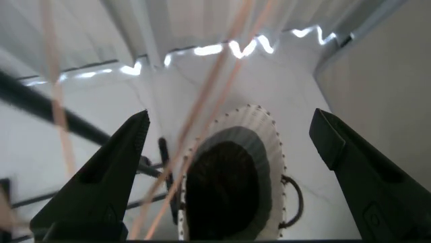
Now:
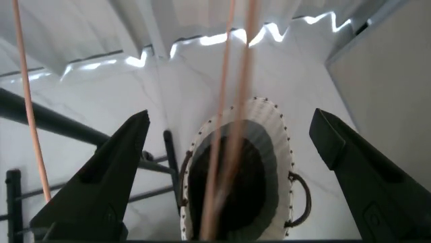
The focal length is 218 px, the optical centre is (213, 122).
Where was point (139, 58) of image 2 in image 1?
[133, 67]
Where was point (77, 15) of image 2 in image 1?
[75, 25]
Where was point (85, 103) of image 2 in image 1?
[80, 111]
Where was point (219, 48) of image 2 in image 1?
[213, 58]
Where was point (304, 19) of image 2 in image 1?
[293, 32]
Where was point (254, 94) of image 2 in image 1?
[248, 101]
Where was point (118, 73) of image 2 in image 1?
[113, 82]
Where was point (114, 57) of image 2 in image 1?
[109, 66]
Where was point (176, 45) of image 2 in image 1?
[170, 55]
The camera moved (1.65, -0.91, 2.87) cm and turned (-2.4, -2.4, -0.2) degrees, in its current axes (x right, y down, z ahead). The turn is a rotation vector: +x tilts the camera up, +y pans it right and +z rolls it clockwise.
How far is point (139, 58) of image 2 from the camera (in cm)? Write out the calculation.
Same point in image 1: (133, 67)
Lens distortion: small
Corrected for the turn = (133, 67) rotated by (2.4, 2.4, 0.2) degrees = (143, 58)
Disparity in x = 143 - 139 = 4 px, too small to triangulate
Estimated depth: about 113.6 cm
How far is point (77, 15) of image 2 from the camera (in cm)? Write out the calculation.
Same point in image 1: (75, 25)
Lens distortion: small
Corrected for the turn = (75, 25) rotated by (2.4, 2.4, 0.2) degrees = (85, 16)
Disparity in x = 85 - 77 = 8 px, too small to triangulate
Estimated depth: about 91.3 cm
